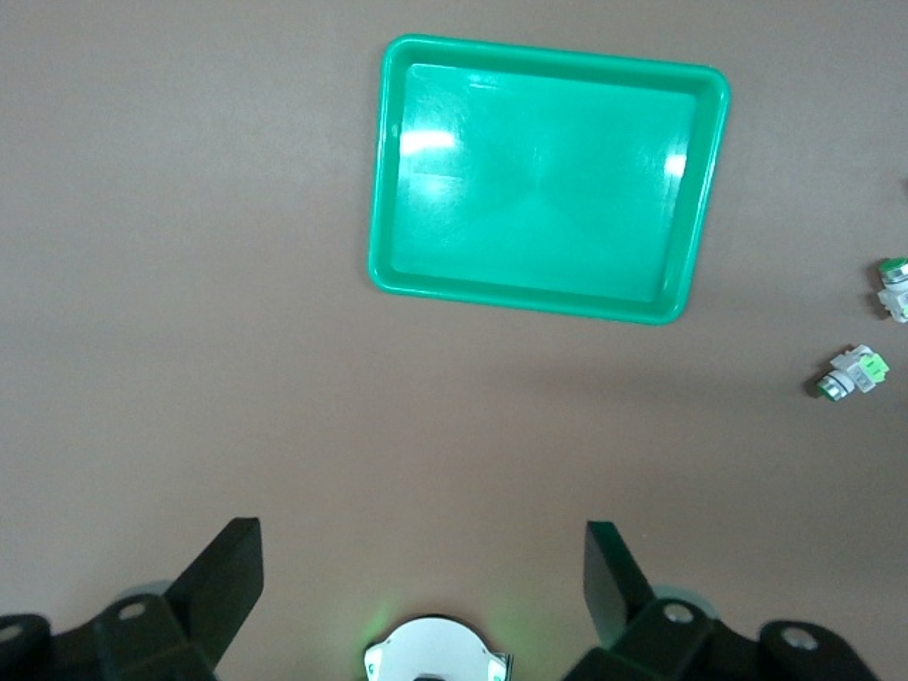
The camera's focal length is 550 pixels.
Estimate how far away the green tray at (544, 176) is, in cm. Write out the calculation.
Actual span: about 33.6 cm
Edges: (377, 162), (707, 198)
Apparent span = sqrt((707 - 377)^2 + (198 - 162)^2) = 332 px
Depth = focal length * actual span / apparent span = 550 * 33.6 / 332 = 55.7 cm
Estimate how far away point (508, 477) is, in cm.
66.5
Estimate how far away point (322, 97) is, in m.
0.565
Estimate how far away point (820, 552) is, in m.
0.671
